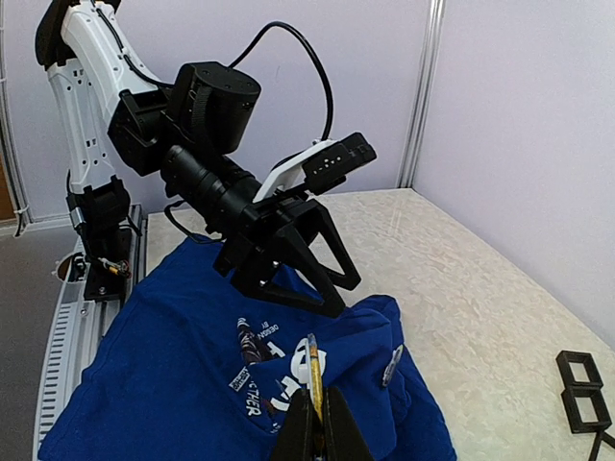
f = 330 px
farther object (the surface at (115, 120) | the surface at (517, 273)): the surface at (517, 273)
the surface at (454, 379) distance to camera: 14 inches
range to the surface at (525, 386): 14 inches
